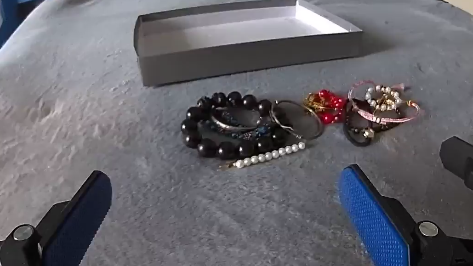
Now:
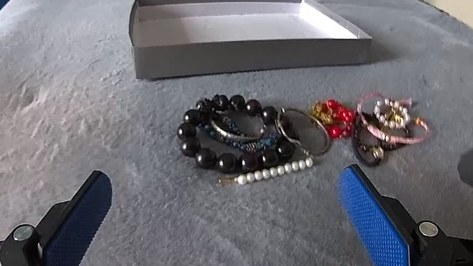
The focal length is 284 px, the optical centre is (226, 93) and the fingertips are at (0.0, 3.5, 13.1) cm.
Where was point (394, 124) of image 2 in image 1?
[385, 107]
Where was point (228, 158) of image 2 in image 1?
[227, 146]
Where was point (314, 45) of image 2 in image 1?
[307, 42]
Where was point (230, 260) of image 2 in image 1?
[229, 232]
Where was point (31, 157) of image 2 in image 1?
[52, 159]
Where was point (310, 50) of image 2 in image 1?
[304, 47]
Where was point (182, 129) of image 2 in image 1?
[185, 125]
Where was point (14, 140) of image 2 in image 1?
[35, 146]
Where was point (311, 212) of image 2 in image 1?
[304, 188]
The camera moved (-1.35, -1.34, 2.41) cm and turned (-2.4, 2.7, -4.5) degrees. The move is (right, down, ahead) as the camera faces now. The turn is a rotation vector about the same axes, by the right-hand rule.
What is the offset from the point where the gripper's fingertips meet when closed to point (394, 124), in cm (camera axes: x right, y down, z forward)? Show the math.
Same point in image 1: (385, 107)
Lens distortion: too large to triangulate
Estimated depth ≈ 22.8 cm
Right of the camera ≈ 15.5 cm
Down from the camera ≈ 2.9 cm
From the fingertips = (right, down, depth) - fingertips = (15.5, 2.9, 22.8) - (0.0, 3.5, 13.1) = (15.5, -0.6, 9.7) cm
Between the fingers? no
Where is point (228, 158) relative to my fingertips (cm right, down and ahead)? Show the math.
Same point in image 1: (227, 146)
Lens distortion: small
Without the rotation = (227, 146) rotated by (2.4, -2.7, 4.5) degrees = (210, 133)
Disparity in y = 133 - 158 = -25 px
Pixels from centre = 133 - 93 = 40 px
Depth = (focal length * move down - pixels from centre * move ahead) / disparity = (284 * (-1.34) - 40 * 2.41) / (-25) = (-380.56 - 96.4) / (-25) = -476.96 / (-25) = 19.1 cm
Right of the camera = (x - centre x) * depth / focal length = (228 - 226) * 19.1 / 284 = 0.1 cm
Down from the camera = (y - centre y) * depth / focal length = (158 - 93) * 19.1 / 284 = 4.4 cm
From the fingertips = (right, down, depth) - fingertips = (0.1, 4.4, 19.1) - (0.0, 3.5, 13.1) = (0.1, 0.9, 6.0) cm
Between the fingers? no
